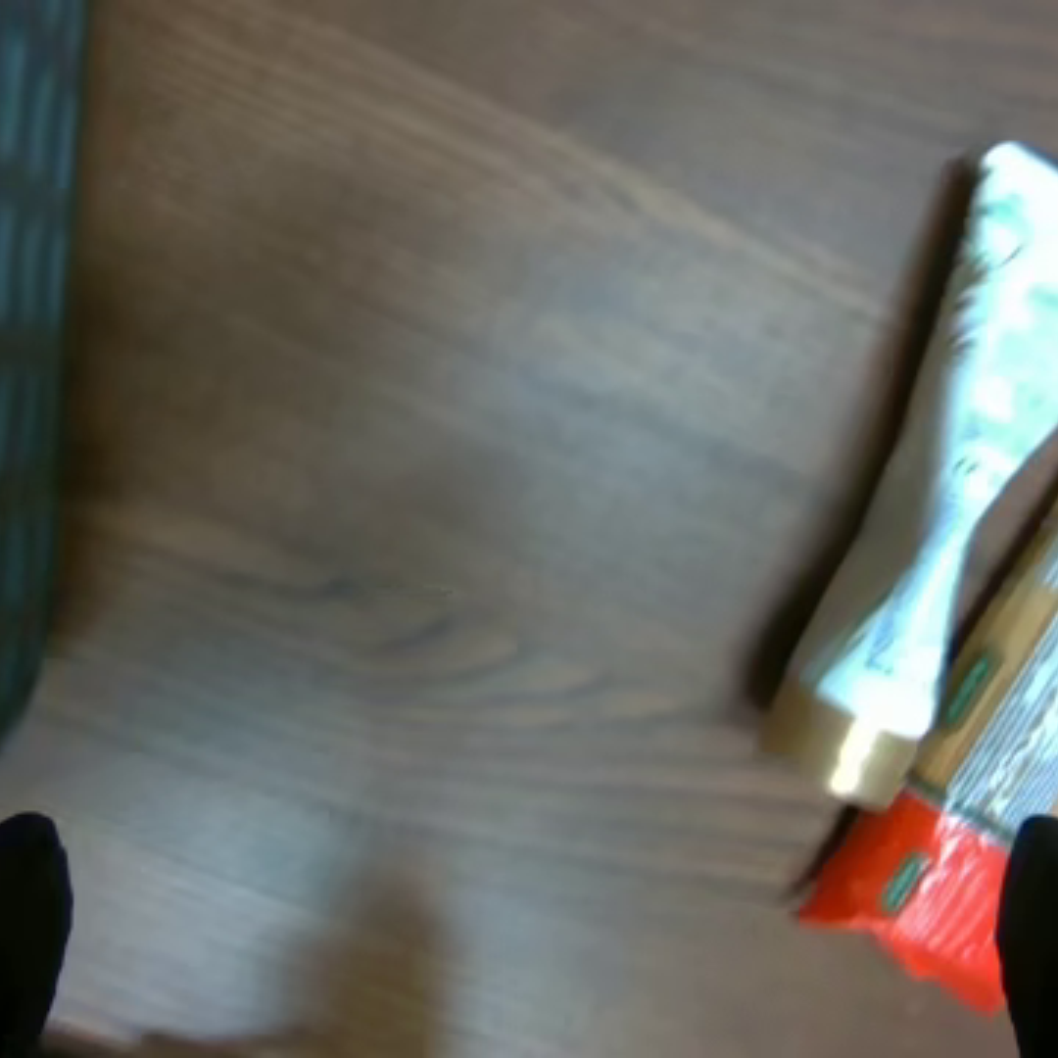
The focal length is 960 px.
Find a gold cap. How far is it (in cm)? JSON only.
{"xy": [859, 759], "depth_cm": 29.5}
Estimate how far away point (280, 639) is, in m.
0.328
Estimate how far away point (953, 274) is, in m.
0.305
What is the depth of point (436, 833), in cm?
34.4
